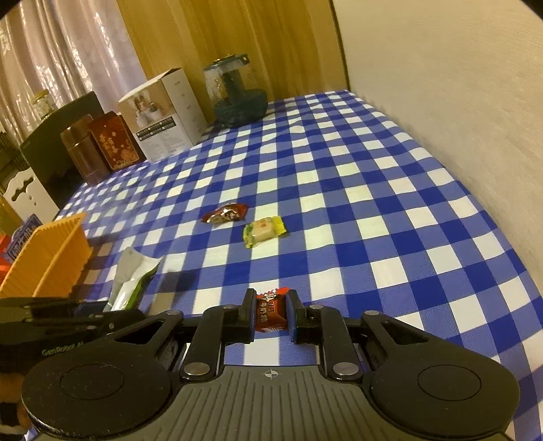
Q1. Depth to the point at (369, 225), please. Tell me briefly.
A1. The point at (369, 225) sits 24.1 centimeters from the camera.

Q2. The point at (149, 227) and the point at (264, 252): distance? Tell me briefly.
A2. Straight-line distance, the point at (149, 227) to the point at (264, 252): 20.3 centimeters.

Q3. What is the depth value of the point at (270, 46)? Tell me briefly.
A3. The depth of the point at (270, 46) is 50.3 centimeters.

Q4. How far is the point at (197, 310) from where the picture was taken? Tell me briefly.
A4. Along the camera's viewing axis, the point at (197, 310) is 22.4 centimeters out.

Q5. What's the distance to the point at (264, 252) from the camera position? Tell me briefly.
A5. Seen from the camera, the point at (264, 252) lies at a depth of 25.5 centimeters.

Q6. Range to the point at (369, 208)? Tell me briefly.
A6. Along the camera's viewing axis, the point at (369, 208) is 25.7 centimeters out.

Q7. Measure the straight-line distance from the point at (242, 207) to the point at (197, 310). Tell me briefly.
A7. distance from the point at (242, 207) to the point at (197, 310) is roughly 13.9 centimeters

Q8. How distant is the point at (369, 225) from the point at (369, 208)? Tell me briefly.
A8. The point at (369, 208) and the point at (369, 225) sit about 2.5 centimeters from each other.

